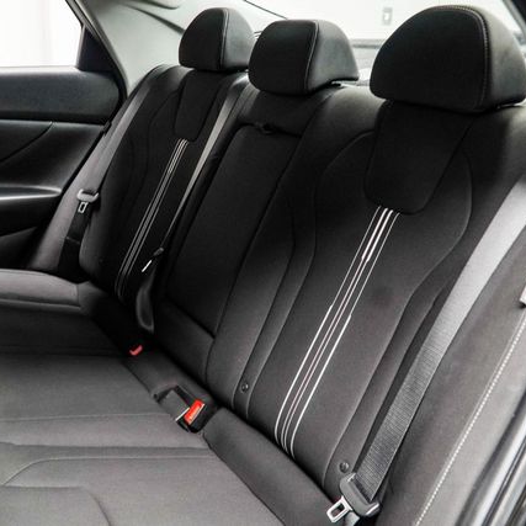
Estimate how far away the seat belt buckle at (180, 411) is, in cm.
111.5
